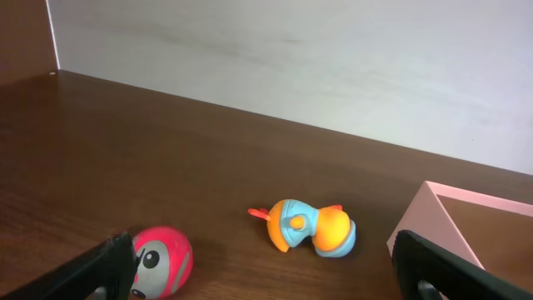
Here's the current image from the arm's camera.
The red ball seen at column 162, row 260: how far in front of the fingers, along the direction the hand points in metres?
0.079

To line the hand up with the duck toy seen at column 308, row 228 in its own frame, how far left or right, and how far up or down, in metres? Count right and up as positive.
[0.044, -0.128]

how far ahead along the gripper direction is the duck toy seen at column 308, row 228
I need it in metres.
0.150

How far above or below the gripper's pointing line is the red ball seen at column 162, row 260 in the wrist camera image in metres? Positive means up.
-0.097

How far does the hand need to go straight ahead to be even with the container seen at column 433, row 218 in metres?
0.144

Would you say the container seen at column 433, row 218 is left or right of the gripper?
right

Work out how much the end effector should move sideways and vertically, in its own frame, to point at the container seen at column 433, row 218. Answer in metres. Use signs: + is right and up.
[0.169, -0.110]

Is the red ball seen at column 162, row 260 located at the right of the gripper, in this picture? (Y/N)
N

